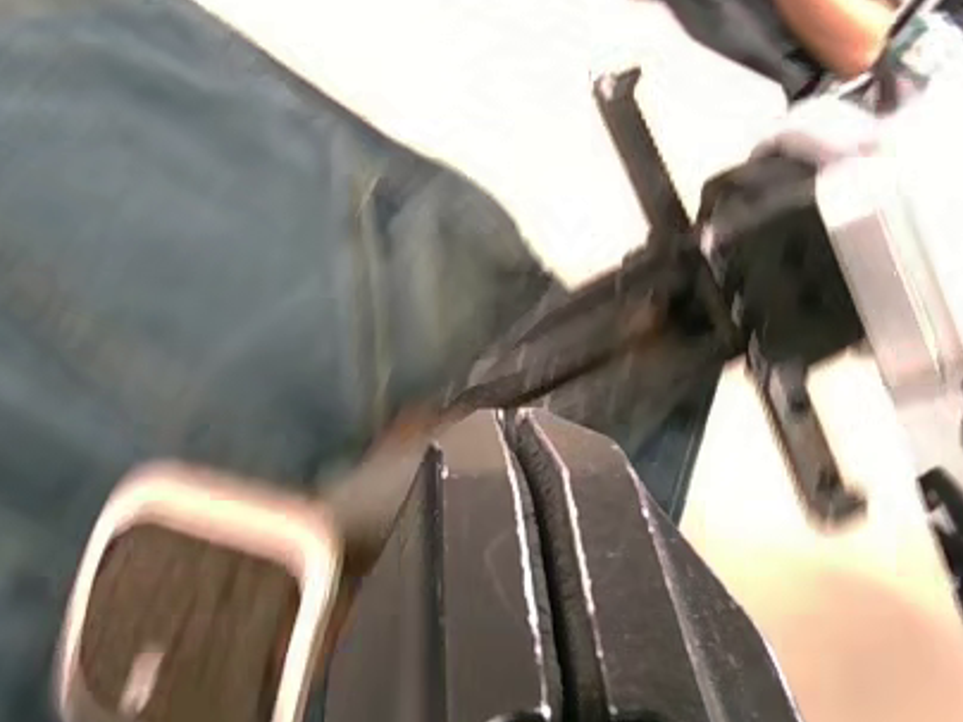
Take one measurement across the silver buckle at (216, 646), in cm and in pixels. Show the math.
Real span ≈ 4.6 cm
Endpoints: (67, 608), (314, 671)
Span in pixels = √((314 - 67)² + (671 - 608)²) = 255 px
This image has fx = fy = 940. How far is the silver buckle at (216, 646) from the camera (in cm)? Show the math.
Distance = focal length · real span / span in pixels = 940 · 4.6 / 255 = 17.0 cm
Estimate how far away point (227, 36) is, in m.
0.36
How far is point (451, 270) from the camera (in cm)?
30.6
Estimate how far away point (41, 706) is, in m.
0.16
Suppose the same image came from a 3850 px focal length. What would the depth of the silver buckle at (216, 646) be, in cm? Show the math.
Distance = focal length · real span / span in pixels = 3850 · 4.6 / 255 = 69.5 cm
